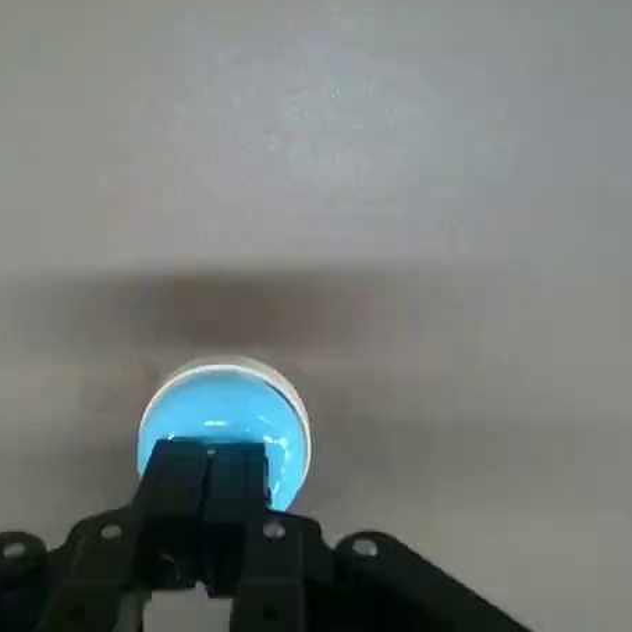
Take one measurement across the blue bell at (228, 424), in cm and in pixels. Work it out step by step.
Physical size: about 5.9 cm
Edges: (146, 405), (311, 444)
Size in pixels = sqrt((311 - 146)^2 + (444 - 405)^2) = 170 px
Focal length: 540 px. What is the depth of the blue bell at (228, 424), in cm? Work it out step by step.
Depth = focal length * physical size / size in pixels = 540 * 5.9 / 170 = 18.7 cm
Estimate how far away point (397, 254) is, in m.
0.188
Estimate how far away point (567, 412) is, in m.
0.195
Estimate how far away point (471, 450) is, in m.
0.199
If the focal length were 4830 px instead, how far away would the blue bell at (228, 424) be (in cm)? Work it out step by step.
Depth = focal length * physical size / size in pixels = 4830 * 5.9 / 170 = 167.6 cm
